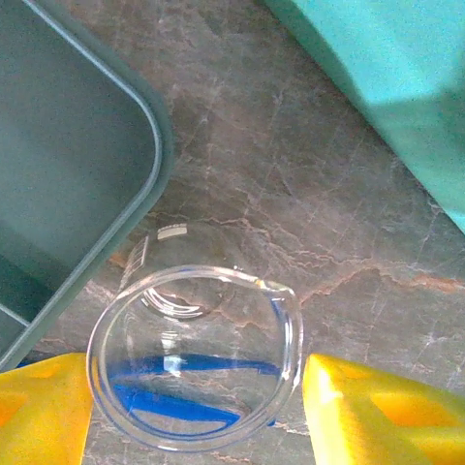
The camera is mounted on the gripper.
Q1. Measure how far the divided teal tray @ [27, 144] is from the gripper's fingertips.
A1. 9.2 centimetres

